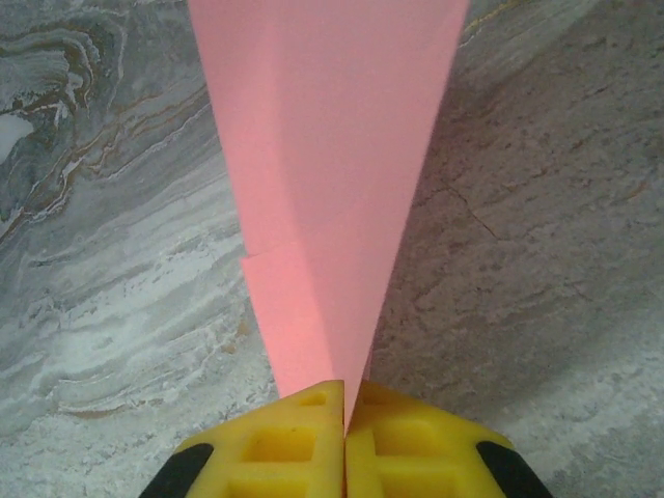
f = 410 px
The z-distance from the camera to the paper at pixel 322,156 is 4.6 in.
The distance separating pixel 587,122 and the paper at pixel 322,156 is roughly 2.7 in.
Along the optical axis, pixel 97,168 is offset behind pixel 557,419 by 1.9 in.
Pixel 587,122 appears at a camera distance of 3.9 in.
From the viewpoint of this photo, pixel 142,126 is 5.5 in away.
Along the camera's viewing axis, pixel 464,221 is 4.2 in out.
